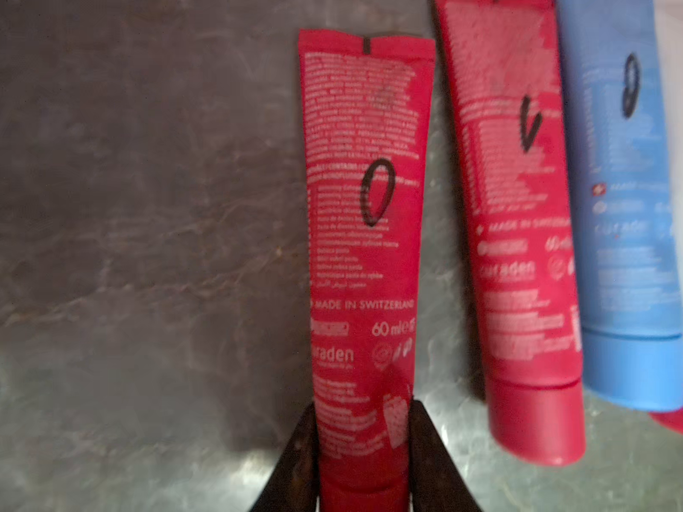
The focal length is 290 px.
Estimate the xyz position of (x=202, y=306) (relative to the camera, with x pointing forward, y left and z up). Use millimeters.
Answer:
(99, 45, -15)

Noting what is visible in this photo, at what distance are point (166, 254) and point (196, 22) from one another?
0.07m

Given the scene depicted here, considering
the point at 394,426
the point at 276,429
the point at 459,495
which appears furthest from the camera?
the point at 276,429

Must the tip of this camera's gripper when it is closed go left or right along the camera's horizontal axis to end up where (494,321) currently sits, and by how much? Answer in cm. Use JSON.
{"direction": "right", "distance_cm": 4.2}

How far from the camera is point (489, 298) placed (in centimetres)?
9.0

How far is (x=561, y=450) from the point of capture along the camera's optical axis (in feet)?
0.27

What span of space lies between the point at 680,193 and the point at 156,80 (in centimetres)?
18.4

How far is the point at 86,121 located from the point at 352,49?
0.09 meters

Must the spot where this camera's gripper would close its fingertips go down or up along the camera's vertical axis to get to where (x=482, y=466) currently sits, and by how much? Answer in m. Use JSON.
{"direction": "down", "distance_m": 0.029}

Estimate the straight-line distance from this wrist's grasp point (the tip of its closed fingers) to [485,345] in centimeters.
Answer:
4.7

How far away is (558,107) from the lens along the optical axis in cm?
9.2

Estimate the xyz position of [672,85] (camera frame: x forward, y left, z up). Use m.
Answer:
(0.098, -0.126, 0.061)

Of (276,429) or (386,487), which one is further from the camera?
(276,429)

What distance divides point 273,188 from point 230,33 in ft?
0.16

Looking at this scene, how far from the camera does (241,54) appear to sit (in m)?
0.10

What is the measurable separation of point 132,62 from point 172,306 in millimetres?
73

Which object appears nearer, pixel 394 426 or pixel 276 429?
pixel 394 426

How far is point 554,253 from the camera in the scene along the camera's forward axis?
8.5 centimetres

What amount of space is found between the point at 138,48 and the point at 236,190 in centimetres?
4.9

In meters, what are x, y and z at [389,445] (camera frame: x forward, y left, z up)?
(0.079, -0.014, -0.049)

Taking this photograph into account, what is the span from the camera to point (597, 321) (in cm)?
9.4

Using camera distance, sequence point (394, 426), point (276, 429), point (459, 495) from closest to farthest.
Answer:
1. point (459, 495)
2. point (394, 426)
3. point (276, 429)

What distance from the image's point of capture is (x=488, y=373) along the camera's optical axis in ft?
0.31

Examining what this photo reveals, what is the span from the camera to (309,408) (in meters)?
0.09

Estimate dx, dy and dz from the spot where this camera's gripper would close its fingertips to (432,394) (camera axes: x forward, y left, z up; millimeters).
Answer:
(12, -27, 0)

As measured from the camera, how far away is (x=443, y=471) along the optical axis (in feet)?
0.21

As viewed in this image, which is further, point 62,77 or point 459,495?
point 62,77
